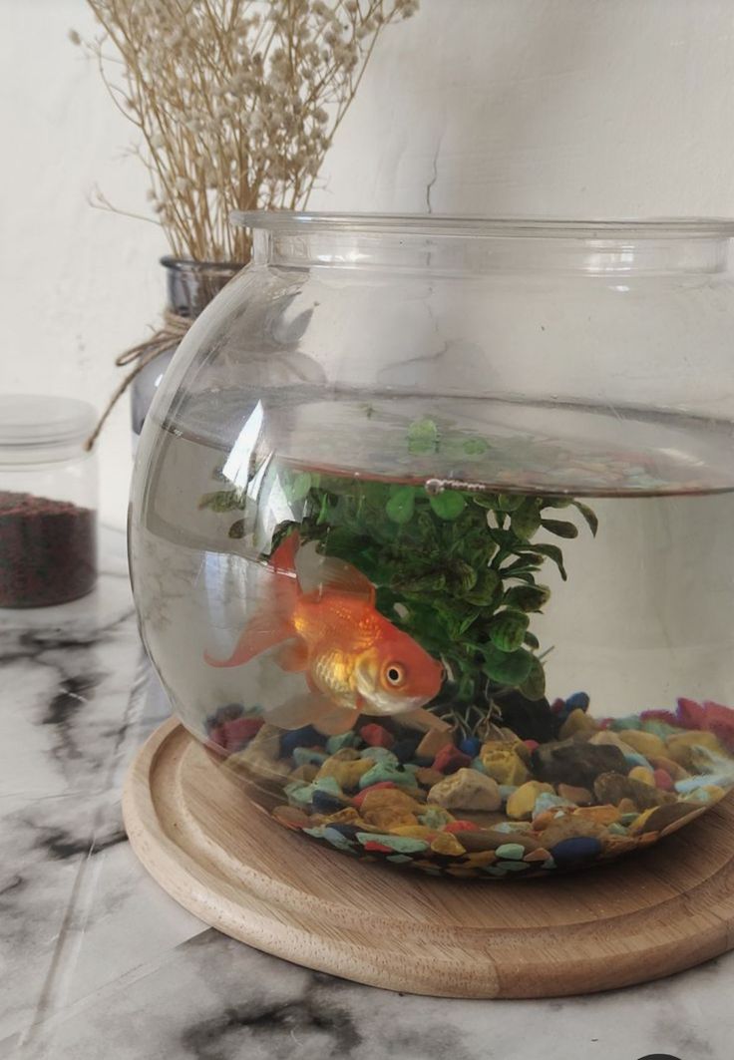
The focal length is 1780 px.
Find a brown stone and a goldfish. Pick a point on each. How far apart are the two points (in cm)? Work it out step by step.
Brown stone: pixel (628, 791), depth ≈ 55.6 cm
Goldfish: pixel (336, 648), depth ≈ 54.2 cm
Gap in the image plane ≈ 10.2 cm
Depth gap = 55.6 - 54.2 = 1.4 cm
Straight-line distance = sqrt(gap in the image plane^2 + depth gap^2) = sqrt(10.2^2 + 1.4^2) = 10.3 cm
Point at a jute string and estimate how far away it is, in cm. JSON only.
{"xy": [144, 359], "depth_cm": 88.1}
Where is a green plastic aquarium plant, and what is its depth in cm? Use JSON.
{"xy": [441, 566], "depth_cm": 53.4}
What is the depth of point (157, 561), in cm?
60.3
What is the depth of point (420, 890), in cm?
58.5
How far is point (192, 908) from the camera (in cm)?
58.3
